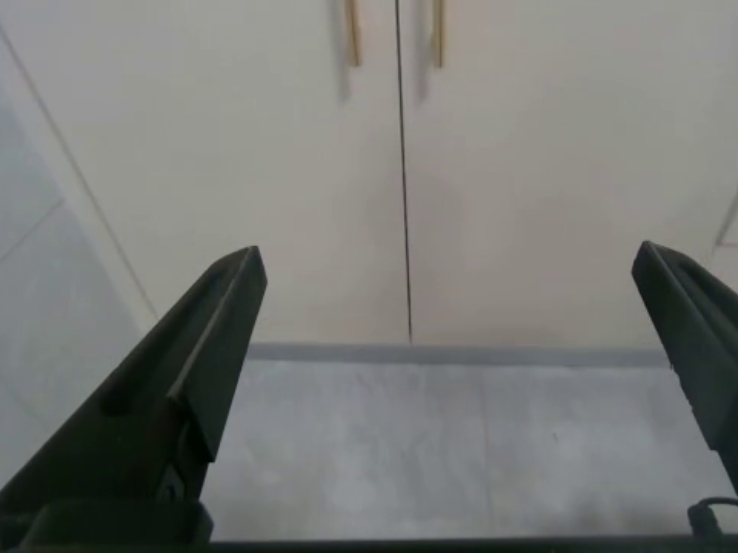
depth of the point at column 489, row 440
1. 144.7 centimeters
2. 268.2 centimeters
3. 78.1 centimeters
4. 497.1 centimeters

3. 78.1 centimeters

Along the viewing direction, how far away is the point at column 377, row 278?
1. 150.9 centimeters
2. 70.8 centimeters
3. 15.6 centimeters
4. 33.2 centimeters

2. 70.8 centimeters

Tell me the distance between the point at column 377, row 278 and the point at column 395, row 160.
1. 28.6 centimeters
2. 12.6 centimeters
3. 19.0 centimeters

3. 19.0 centimeters

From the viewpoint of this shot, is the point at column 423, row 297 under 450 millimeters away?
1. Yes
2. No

2. No

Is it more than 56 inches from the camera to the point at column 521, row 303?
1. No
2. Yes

1. No

